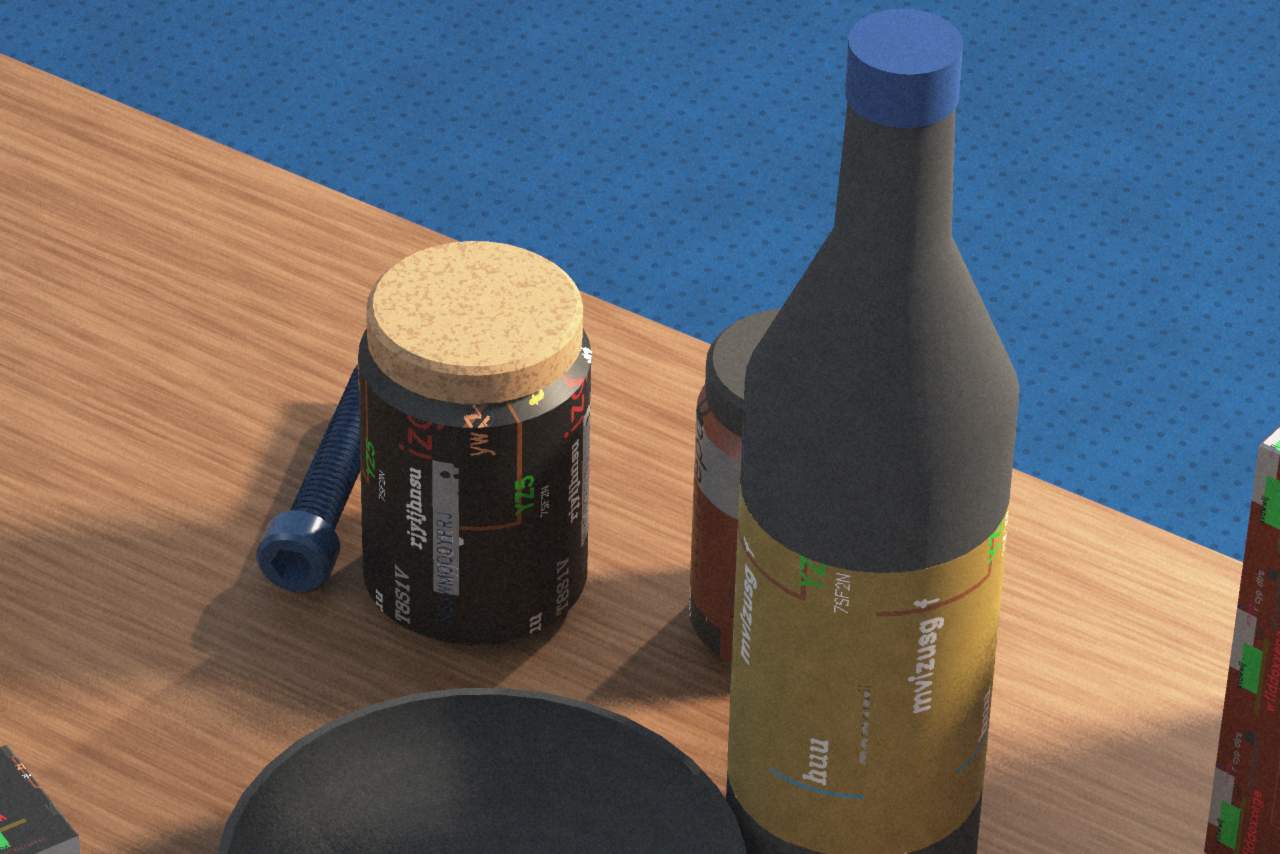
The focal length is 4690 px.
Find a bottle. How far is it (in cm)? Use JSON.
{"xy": [874, 496], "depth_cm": 127.3}
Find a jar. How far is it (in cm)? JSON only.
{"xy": [474, 443], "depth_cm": 142.7}
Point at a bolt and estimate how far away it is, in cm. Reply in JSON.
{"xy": [317, 506], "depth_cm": 150.9}
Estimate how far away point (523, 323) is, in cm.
143.0
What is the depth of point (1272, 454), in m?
1.317
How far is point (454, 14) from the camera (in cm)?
337.8
